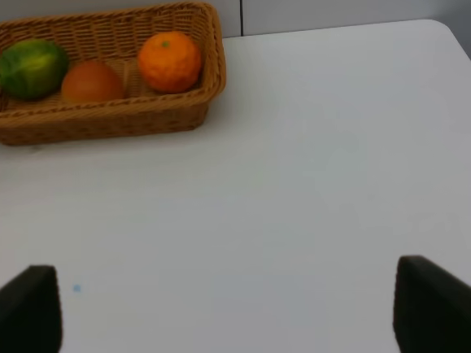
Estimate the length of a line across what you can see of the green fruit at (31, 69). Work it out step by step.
Physical size ≈ 7.1 cm
Endpoints: (31, 39), (31, 99)
Size in pixels = 99 − 39 = 60 px
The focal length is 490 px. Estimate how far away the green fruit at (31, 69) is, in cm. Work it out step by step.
Distance = focal length × physical size / size in pixels = 490 × 7.1 / 60 = 58.0 cm
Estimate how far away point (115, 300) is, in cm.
42.6
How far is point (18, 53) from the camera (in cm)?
57.4
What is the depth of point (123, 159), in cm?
55.0
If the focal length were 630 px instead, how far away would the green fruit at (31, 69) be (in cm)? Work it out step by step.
Distance = focal length × physical size / size in pixels = 630 × 7.1 / 60 = 74.5 cm
